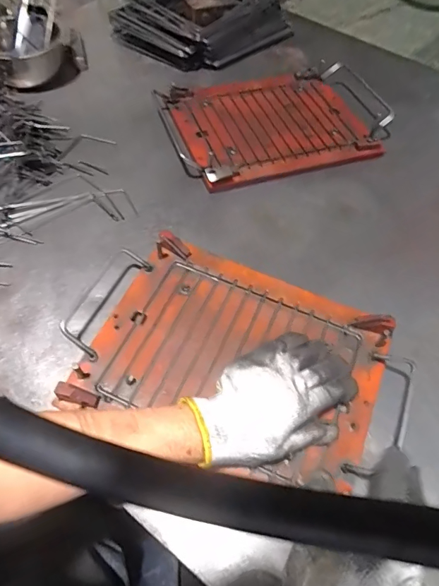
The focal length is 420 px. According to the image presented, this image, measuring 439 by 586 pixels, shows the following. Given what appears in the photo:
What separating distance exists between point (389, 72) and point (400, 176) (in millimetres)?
254

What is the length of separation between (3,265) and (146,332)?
21.1 cm

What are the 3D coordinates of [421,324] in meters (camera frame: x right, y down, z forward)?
(0.251, 0.039, 0.516)

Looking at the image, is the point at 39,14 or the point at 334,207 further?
the point at 39,14

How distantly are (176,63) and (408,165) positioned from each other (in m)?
0.44

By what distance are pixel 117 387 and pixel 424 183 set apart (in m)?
0.54

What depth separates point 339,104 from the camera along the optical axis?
0.73 m

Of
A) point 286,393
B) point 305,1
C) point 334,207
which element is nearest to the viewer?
point 286,393

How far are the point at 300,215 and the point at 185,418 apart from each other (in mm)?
348

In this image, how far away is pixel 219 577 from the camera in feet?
1.23

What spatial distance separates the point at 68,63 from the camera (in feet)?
2.38

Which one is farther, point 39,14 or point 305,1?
point 305,1

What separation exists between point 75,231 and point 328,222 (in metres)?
0.35

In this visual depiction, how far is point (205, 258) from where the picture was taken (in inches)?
20.72

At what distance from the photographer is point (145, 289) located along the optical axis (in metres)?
0.50

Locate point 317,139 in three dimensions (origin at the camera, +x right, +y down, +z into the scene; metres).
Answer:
(0.156, -0.245, 0.664)

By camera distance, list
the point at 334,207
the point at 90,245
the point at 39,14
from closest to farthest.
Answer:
1. the point at 90,245
2. the point at 334,207
3. the point at 39,14

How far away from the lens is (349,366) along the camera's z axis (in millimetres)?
460

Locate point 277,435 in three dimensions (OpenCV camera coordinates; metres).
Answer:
(0.052, 0.128, 0.372)

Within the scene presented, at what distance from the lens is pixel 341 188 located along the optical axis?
619 millimetres

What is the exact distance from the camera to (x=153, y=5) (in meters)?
0.80

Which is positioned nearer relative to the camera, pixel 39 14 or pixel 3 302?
pixel 3 302

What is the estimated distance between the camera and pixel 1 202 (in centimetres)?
57.7
